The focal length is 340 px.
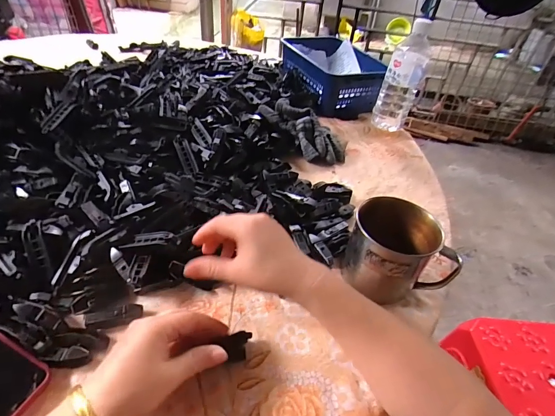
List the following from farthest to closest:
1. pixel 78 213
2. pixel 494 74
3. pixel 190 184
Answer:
1. pixel 494 74
2. pixel 190 184
3. pixel 78 213

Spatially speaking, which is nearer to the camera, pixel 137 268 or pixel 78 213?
pixel 137 268

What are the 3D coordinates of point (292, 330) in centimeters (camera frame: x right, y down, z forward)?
(1.6, 13.0, 35.8)

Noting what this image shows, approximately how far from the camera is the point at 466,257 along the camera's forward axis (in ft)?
4.394

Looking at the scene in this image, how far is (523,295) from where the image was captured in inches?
45.12

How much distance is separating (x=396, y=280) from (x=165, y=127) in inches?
14.52

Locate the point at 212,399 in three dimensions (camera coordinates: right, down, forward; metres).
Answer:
(-0.058, 0.171, 0.301)

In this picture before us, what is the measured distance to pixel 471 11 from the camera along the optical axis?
4.547 feet

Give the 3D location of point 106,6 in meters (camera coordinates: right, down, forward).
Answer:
(-1.007, -1.189, 1.982)

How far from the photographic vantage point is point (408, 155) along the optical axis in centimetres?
61.4

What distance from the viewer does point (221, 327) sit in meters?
0.323

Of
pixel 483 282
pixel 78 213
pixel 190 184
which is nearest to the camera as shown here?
pixel 78 213

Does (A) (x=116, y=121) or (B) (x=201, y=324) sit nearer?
(B) (x=201, y=324)

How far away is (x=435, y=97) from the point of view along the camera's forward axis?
164.6 cm

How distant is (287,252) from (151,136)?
286 millimetres

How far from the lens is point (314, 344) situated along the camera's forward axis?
34.9cm

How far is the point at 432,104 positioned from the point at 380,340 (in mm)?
1644

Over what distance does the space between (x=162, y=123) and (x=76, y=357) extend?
0.316m

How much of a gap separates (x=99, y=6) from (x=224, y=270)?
2.235 m

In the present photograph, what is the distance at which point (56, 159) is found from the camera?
1.450 ft

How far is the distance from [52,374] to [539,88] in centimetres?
171.6

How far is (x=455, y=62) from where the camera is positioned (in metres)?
1.527

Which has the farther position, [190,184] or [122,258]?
[190,184]
